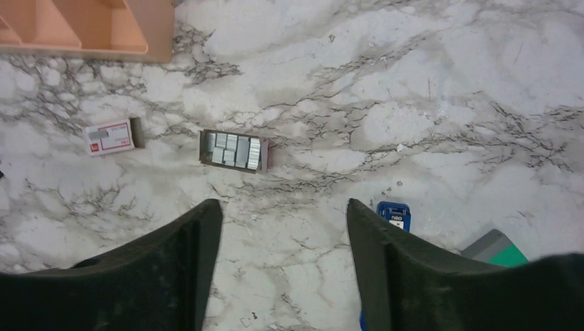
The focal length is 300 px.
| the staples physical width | 4.0 centimetres |
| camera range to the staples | 33.4 centimetres |
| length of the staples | 7.7 centimetres |
